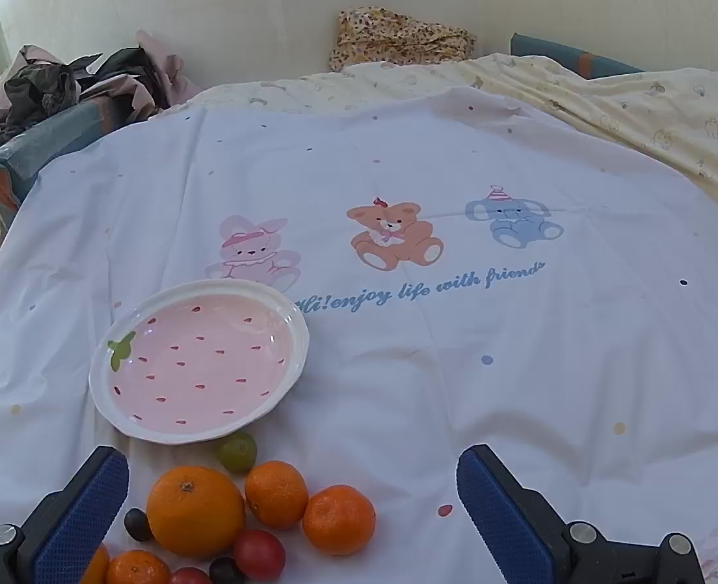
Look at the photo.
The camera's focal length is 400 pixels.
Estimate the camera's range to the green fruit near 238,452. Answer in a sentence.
The estimated depth of the green fruit near 238,452 from the camera is 253 mm.
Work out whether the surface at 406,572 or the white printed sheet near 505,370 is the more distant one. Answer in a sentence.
Of the surface at 406,572 and the white printed sheet near 505,370, the more remote from the camera is the white printed sheet near 505,370.
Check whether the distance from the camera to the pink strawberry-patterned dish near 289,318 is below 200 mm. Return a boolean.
False
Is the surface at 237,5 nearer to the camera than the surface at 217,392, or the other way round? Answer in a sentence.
Between the surface at 217,392 and the surface at 237,5, the one more in the foreground is the surface at 217,392.
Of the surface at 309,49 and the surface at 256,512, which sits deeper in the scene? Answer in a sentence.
Comparing how far the surface at 309,49 and the surface at 256,512 are from the camera, the farther is the surface at 309,49.
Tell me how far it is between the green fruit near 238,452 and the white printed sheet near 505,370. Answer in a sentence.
A string stretched from the green fruit near 238,452 to the white printed sheet near 505,370 would measure 217 mm.
